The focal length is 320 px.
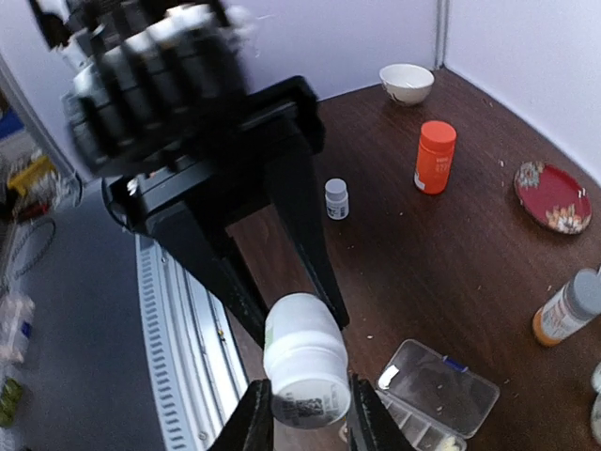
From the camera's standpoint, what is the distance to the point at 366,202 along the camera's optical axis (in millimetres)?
490

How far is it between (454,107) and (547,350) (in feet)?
1.73

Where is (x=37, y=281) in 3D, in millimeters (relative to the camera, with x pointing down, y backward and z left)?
(120, -483, 548)

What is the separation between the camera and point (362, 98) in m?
0.68

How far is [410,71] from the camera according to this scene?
0.63 m

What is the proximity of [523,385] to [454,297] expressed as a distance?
148 millimetres

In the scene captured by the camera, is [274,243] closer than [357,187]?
Yes

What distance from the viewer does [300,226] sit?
0.397ft

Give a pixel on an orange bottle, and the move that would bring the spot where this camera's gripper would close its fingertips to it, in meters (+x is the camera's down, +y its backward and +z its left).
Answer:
[435, 156], offset (-0.148, -0.326, -0.182)

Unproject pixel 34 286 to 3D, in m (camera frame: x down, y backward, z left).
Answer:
(0.129, -0.477, 0.553)

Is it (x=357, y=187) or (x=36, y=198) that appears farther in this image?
(x=36, y=198)

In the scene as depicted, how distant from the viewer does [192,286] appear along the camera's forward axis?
17.19 inches

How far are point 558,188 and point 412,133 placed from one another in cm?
29.8

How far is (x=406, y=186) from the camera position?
1.632ft

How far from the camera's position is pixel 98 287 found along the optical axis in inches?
17.90

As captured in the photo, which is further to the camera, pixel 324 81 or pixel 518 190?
pixel 324 81

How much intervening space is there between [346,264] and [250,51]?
48.8 centimetres

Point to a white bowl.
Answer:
(407, 82)

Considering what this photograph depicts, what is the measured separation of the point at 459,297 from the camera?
0.37 meters
